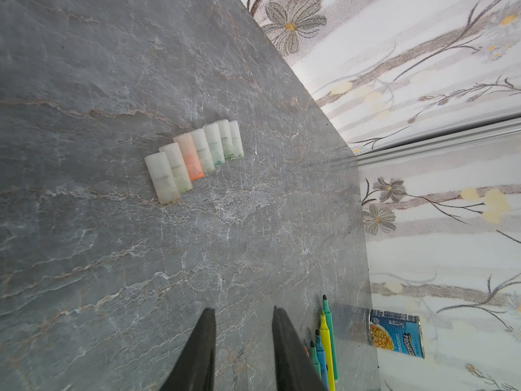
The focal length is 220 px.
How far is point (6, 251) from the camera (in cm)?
10.3
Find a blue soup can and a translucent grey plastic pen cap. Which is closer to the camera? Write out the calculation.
Blue soup can: at (394, 330), depth ≈ 53.5 cm
Translucent grey plastic pen cap: at (157, 162), depth ≈ 15.6 cm
Comparison: 15.6 < 53.5
Closer to the camera: translucent grey plastic pen cap
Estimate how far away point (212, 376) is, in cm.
8.4
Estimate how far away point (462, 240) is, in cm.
62.6
